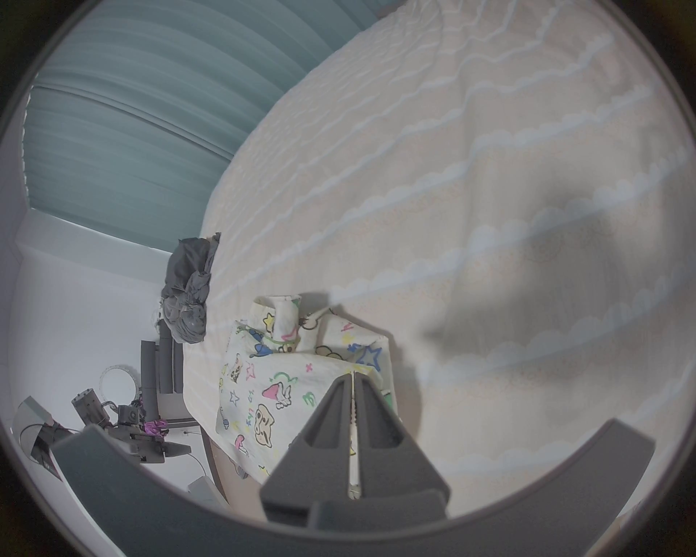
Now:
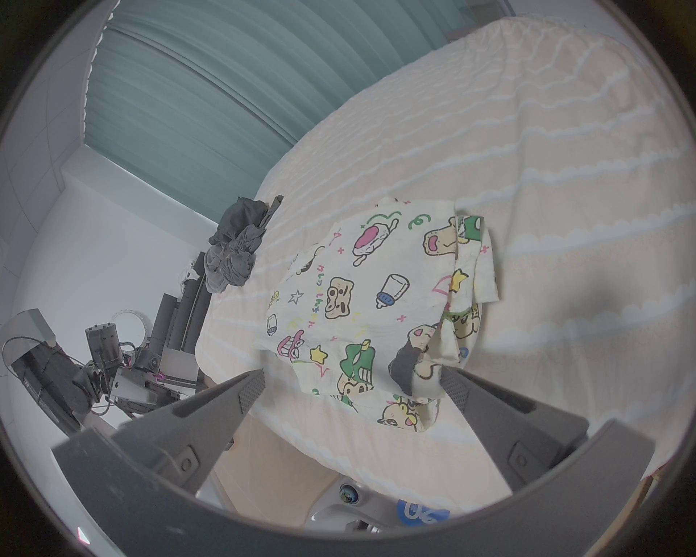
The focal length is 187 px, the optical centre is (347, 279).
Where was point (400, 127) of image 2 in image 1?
[317, 144]
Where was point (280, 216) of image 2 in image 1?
[219, 260]
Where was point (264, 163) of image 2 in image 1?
[206, 184]
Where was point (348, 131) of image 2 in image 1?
[271, 147]
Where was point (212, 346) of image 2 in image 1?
[194, 400]
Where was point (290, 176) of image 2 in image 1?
[226, 205]
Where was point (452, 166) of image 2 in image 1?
[372, 214]
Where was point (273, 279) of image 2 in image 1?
[223, 344]
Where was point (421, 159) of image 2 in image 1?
[336, 198]
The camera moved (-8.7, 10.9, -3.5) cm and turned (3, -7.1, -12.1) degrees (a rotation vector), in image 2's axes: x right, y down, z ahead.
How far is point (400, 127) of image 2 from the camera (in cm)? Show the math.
Match in image 1: (317, 144)
Lens distortion: too large to triangulate
Depth ≈ 34.3 cm
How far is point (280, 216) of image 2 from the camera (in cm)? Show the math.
Match in image 1: (219, 260)
Lens distortion: too large to triangulate
Depth ≈ 59.9 cm
